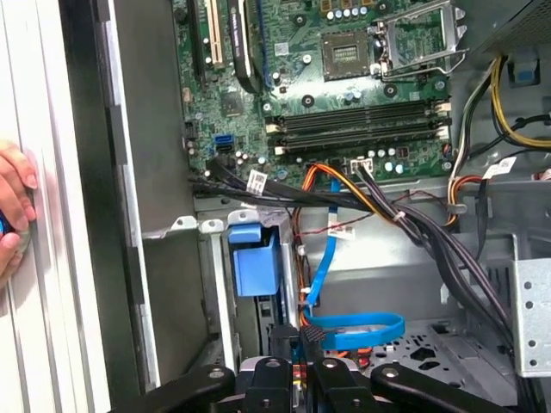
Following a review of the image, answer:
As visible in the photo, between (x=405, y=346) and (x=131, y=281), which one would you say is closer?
(x=131, y=281)

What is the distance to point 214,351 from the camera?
1.002ft

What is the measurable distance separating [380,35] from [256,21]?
11.1 centimetres

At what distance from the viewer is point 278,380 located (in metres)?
0.103

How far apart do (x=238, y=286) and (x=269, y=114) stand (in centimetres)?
18.9

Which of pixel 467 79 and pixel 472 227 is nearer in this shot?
pixel 472 227

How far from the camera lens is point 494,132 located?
0.309 meters

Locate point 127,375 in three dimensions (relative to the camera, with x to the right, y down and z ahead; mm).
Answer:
(-78, 89, 181)

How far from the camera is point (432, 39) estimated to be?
0.300 m

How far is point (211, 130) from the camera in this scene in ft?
1.070

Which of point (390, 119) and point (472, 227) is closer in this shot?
point (472, 227)

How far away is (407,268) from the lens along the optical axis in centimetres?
33.2

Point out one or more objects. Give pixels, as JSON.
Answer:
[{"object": "flat blue cable", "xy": [357, 330]}]

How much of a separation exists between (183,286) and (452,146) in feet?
0.866

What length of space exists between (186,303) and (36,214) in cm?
21.7

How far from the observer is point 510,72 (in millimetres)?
304

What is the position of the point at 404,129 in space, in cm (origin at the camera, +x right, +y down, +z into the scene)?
(11.5, -7.1, 30.0)

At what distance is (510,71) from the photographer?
0.997ft
